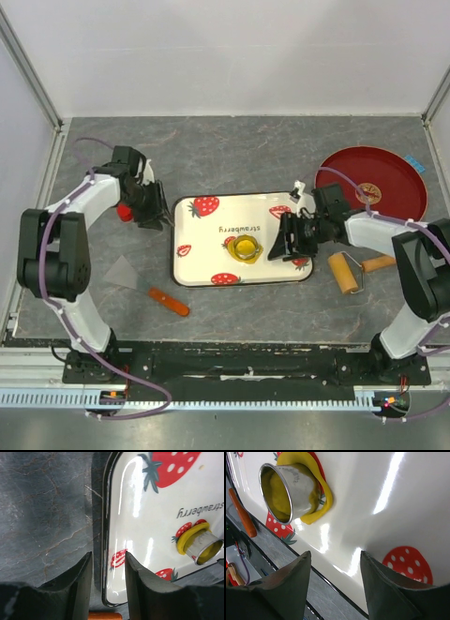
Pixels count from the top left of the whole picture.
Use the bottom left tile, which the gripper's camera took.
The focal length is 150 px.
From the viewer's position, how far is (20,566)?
0.163 metres

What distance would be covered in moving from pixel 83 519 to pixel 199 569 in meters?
0.320

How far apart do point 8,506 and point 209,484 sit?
25.0 centimetres

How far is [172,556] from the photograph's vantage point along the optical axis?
11.35 inches

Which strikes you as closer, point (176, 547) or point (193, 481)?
point (193, 481)

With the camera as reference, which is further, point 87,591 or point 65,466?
point 65,466

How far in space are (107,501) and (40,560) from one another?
0.100 meters

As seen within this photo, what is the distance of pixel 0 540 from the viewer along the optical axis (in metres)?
0.139

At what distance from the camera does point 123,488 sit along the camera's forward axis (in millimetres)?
160

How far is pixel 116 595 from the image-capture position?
26.4cm

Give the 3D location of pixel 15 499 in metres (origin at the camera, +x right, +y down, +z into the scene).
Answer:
(-0.081, -0.031, 0.125)

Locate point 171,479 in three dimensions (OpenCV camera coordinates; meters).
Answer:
(0.071, -0.068, 0.181)

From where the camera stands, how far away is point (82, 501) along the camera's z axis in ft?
0.499

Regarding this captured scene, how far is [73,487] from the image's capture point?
0.141 metres

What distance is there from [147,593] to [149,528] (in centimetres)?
16.2

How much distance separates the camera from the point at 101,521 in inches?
6.73

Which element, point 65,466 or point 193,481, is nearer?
point 65,466

